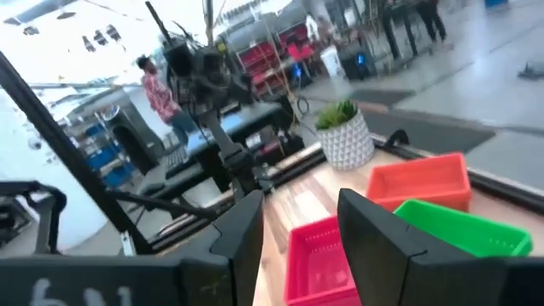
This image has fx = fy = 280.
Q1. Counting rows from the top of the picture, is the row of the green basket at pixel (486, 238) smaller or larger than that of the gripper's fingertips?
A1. larger

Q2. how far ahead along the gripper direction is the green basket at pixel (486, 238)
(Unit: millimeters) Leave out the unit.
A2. 185

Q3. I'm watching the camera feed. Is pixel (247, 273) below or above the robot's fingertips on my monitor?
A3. below

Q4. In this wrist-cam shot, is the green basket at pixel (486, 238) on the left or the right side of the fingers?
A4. right

